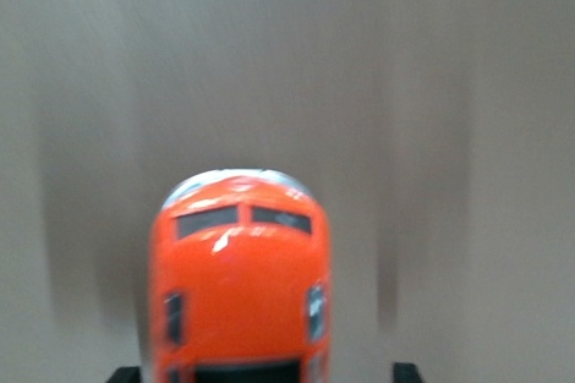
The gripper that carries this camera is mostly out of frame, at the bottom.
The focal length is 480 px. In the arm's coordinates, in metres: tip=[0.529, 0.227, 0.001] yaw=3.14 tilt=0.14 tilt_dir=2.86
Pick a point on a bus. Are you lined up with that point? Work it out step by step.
Bus: pixel (240, 316)
Spot straight below the gripper: (268, 379)
Error right in the image: about -0.009 m
Error up in the image: about 0.036 m
Image right, in the arm's axes = (cos(yaw), sin(yaw)) = (cos(3.14), sin(3.14)) = (-1.000, 0.002)
Image up, in the arm's axes = (-sin(yaw), cos(yaw)) = (-0.002, -1.000)
Move = error right * image right + error up * image up = -0.009 * (-1.000, 0.002) + 0.036 * (-0.002, -1.000) = (0.009, -0.036) m
Target = tip + move = (0.529, 0.227) + (0.009, -0.036) = (0.538, 0.191) m
Length of the move = sqrt(0.009^2 + (-0.036)^2) = 0.037 m
Lined up (within 0.02 m)? 0.037 >= 0.02, so no
